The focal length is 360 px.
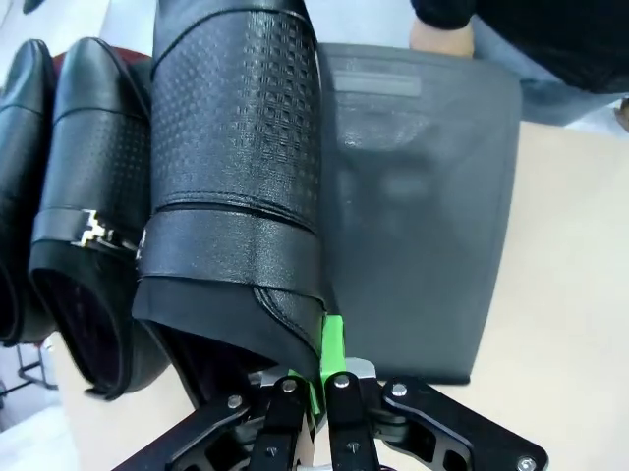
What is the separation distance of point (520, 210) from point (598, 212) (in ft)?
0.351

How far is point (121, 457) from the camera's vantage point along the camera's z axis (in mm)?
377

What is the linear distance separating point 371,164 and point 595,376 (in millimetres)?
371

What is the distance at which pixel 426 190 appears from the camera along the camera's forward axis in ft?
0.776

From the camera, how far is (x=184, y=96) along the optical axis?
0.106m

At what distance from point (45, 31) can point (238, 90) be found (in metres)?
2.443

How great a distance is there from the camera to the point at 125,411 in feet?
1.224

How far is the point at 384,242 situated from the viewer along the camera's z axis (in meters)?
0.251

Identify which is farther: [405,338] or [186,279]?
[405,338]

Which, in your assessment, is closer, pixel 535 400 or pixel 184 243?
pixel 184 243

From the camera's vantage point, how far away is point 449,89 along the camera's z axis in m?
0.214

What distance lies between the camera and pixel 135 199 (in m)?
0.213

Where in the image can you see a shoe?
[237,187]

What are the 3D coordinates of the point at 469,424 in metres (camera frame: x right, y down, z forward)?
(0.041, 0.050, 0.083)

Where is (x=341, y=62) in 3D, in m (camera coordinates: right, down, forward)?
(0.016, -0.121, 0.221)

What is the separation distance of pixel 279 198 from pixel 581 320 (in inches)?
14.99

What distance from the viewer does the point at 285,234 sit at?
0.353 ft

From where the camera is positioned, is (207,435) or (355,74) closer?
(207,435)
